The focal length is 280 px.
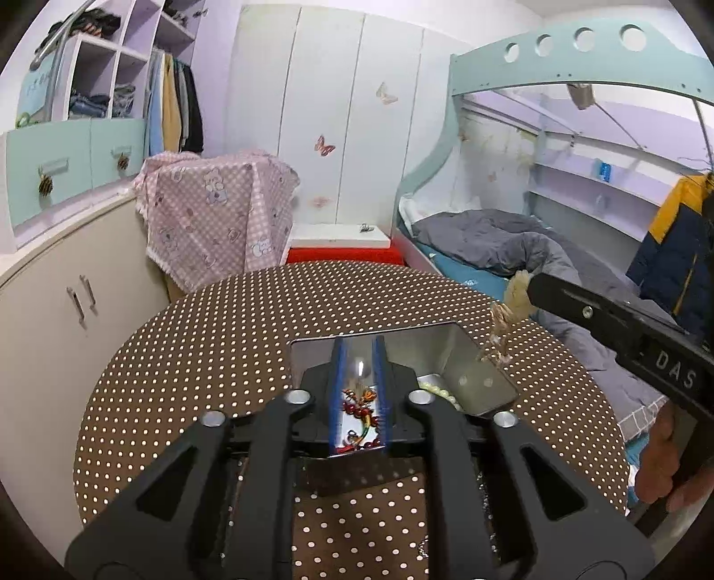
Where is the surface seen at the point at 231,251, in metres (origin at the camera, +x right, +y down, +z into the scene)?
(-0.462, -0.089, 0.921)

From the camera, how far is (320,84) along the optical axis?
4.285 feet

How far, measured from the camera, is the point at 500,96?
1.432 m

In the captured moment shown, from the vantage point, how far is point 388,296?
38.0cm

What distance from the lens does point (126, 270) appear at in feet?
2.216

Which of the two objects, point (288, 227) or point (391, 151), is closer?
point (288, 227)

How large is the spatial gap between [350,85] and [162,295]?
4.877 ft

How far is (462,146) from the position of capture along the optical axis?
5.298ft

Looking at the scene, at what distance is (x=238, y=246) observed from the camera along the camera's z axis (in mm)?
917

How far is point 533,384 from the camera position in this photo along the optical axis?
23.9 cm

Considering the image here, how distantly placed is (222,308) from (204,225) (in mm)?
717

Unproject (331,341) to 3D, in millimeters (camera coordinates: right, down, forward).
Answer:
(-20, 47, 193)

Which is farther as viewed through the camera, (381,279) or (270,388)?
(381,279)

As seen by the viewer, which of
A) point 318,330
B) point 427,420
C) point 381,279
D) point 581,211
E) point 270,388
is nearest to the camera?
point 427,420

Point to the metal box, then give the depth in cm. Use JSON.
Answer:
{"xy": [473, 357], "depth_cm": 20.0}

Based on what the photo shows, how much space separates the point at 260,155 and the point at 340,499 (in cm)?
138.7

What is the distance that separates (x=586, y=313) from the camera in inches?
3.68

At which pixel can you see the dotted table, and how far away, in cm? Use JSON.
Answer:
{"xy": [201, 357], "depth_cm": 23.5}

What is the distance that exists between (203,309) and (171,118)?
110.3cm
